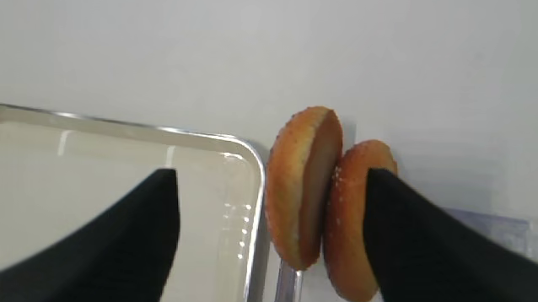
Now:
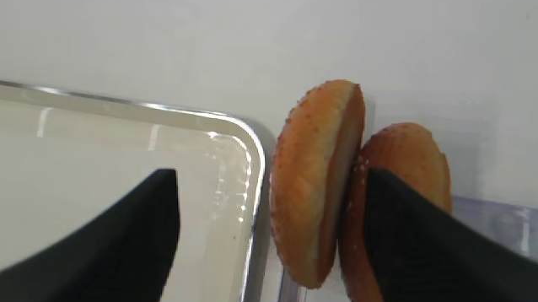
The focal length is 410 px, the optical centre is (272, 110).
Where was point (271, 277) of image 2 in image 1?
[271, 275]
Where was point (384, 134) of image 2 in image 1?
[353, 148]
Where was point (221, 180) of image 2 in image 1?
[229, 193]
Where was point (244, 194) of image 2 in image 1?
[248, 205]
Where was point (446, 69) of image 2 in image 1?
[413, 98]
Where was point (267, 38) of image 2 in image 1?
[266, 75]
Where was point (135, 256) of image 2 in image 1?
on the gripper
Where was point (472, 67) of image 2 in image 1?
[435, 96]
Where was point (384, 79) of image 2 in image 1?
[363, 107]
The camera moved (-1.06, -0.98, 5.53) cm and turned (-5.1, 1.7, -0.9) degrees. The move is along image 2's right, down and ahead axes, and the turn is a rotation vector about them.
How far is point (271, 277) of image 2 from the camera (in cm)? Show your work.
In image 1: (271, 275)
Lens distortion: small
With the camera's turn undone = (271, 275) rotated by (5.1, -1.7, 0.9) degrees = (257, 234)
Parallax in y = 234 - 277 = -43 px
Pixels from centre = 234 - 110 = 124 px
Depth = (focal length × move down - pixels from centre × move ahead) / parallax = (410 × (-0.98) - 124 × 5.53) / (-43) = (-401.8 - 685.72) / (-43) = -1087.52 / (-43) = 25.3 cm
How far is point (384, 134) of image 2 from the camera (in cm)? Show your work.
In image 1: (353, 148)
Lens distortion: small
With the camera's turn undone = (353, 148) rotated by (5.1, -1.7, 0.9) degrees = (340, 112)
Parallax in x = 340 - 384 = -44 px
Pixels from centre = 340 - 272 = 68 px
Depth = (focal length × move right - pixels from centre × move ahead) / parallax = (410 × (-1.06) - 68 × 5.53) / (-44) = (-434.6 - 376.04) / (-44) = -810.64 / (-44) = 18.4 cm
